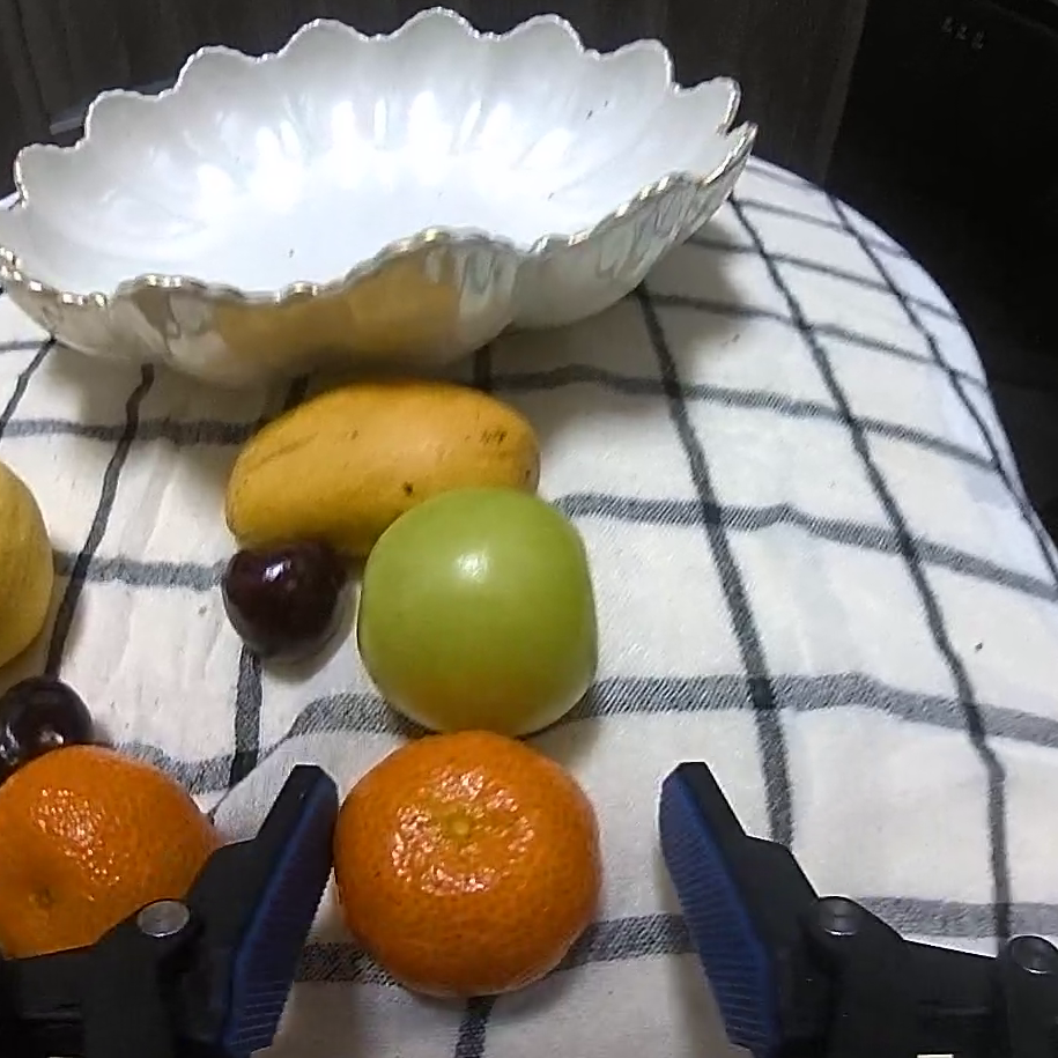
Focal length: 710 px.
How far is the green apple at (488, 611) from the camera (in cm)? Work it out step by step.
Real size ≈ 4.4 cm
Opposite edges: (356, 611), (597, 611)
Apparent size = 597 − 356 = 241 px
Distance = focal length × real size / apparent size = 710 × 4.4 / 241 = 13.0 cm
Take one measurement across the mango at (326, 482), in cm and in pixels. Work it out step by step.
Real size ≈ 7.4 cm
Opposite edges: (227, 523), (511, 407)
Apparent size = √((511 − 227)² + (523 − 407)²) = 307 px
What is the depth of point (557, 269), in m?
0.161
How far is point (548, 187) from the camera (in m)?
0.277
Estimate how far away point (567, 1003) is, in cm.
11.8
